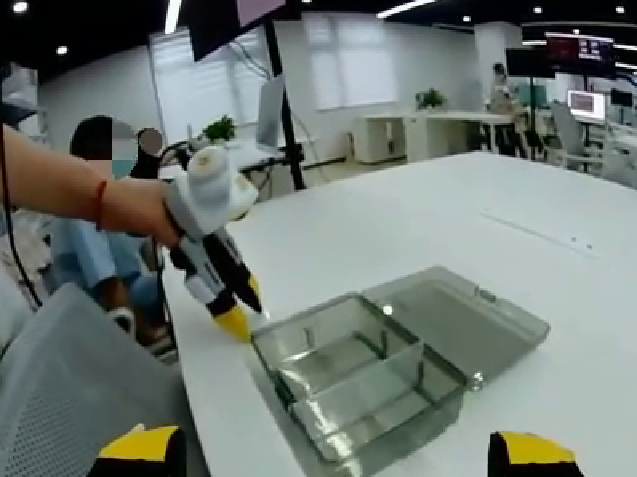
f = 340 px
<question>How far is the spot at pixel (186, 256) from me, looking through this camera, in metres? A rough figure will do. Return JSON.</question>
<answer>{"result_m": 0.31}</answer>
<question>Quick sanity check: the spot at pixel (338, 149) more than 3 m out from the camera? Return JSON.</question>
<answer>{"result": true}</answer>
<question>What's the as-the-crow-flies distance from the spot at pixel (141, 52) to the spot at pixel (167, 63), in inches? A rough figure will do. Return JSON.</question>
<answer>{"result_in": 20}</answer>
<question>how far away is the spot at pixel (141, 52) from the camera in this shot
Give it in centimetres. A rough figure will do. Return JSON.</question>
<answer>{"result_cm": 417}</answer>
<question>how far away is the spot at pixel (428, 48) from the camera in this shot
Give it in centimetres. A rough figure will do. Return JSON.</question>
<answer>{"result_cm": 548}</answer>
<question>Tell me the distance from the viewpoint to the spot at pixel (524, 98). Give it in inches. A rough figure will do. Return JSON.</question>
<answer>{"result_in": 123}</answer>
